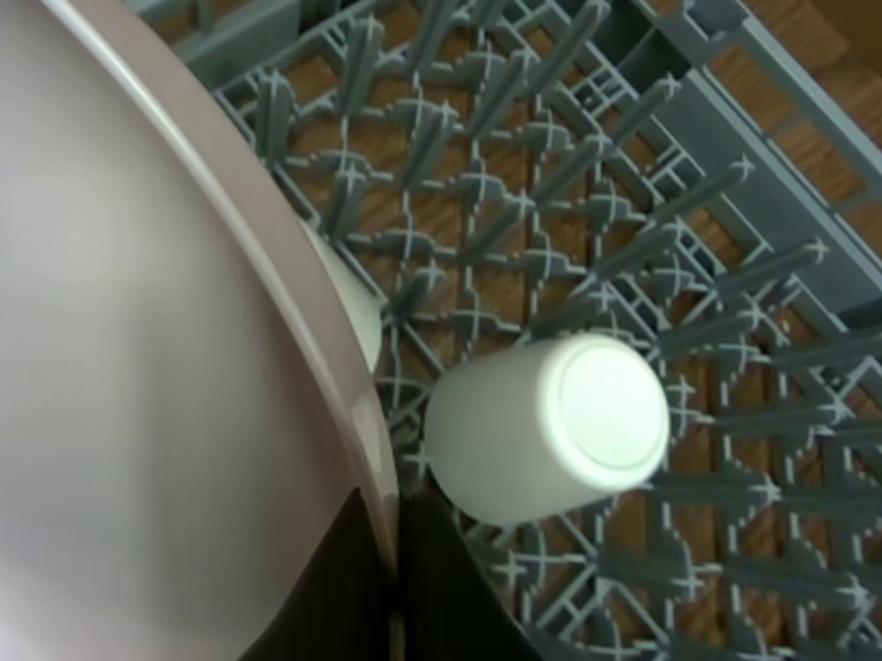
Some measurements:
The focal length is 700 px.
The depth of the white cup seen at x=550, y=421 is 24.5 centimeters.
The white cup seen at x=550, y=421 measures 6.3 centimeters across.
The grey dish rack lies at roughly 41.0 centimeters from the camera.
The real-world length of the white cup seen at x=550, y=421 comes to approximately 10.2 centimeters.
